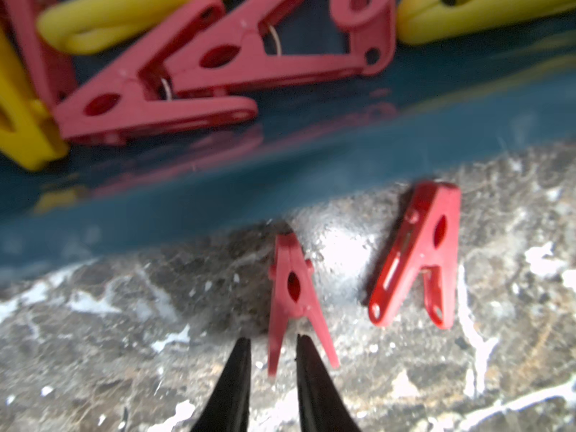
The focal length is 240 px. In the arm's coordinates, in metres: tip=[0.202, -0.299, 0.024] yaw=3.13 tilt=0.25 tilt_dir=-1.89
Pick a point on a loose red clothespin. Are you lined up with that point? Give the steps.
Loose red clothespin: pixel (291, 298)
Where the gripper would land: (270, 346)
Gap right in the picture ≈ 0.008 m
Gap up in the picture ≈ 0.022 m
Picture right, in the arm's axes = (cos(yaw), sin(yaw)) = (cos(3.13), sin(3.13)) = (-1.000, 0.012)
Picture up, in the arm's axes = (-sin(yaw), cos(yaw)) = (-0.012, -1.000)
Move = gap right × picture right + gap up × picture up = 0.008 × (-1.000, 0.012) + 0.022 × (-0.012, -1.000) = (-0.008, -0.022) m
Goal = tip + move = (0.202, -0.299) + (-0.008, -0.022) = (0.194, -0.321) m
Distance to move = √((-0.008)² + (-0.022)²) = 0.023 m
Lined up (within 0.02 m)? 0.023 ≥ 0.02, so no
